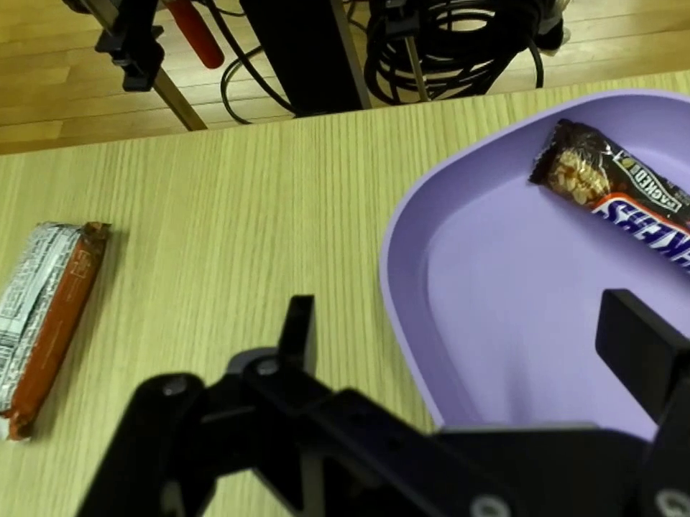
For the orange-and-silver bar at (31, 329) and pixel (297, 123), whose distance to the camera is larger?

My answer is pixel (297, 123).

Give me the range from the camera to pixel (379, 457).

I'd estimate 8.2 cm.

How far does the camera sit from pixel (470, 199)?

About 27.5 cm from the camera.

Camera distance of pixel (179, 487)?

The depth is 8.6 cm.

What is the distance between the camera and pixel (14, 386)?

Depth: 26.4 cm.

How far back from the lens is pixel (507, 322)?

25.1 cm from the camera.

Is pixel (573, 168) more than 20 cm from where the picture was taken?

Yes.

